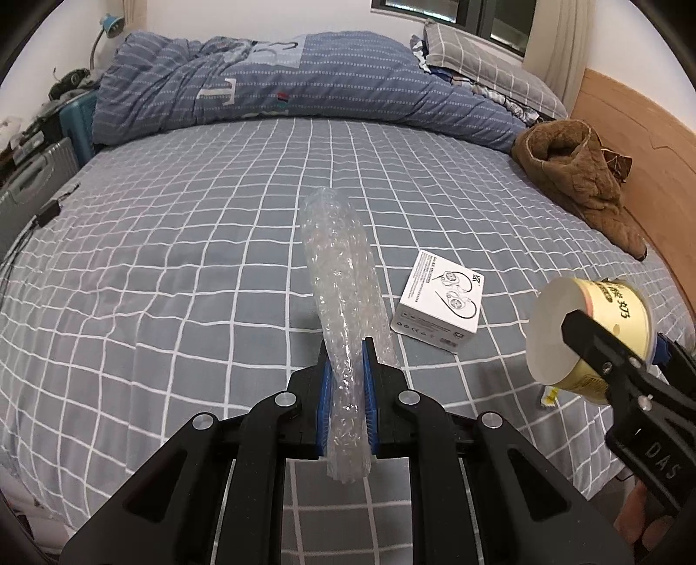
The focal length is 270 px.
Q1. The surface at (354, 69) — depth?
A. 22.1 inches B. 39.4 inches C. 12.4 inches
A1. A

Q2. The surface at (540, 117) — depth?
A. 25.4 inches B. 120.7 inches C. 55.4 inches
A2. A

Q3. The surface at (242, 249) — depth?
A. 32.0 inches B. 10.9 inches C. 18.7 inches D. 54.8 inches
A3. B

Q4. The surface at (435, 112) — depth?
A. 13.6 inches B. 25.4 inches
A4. B

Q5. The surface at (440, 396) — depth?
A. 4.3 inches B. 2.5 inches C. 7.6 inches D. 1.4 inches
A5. C

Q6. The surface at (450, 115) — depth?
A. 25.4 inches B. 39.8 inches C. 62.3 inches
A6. A

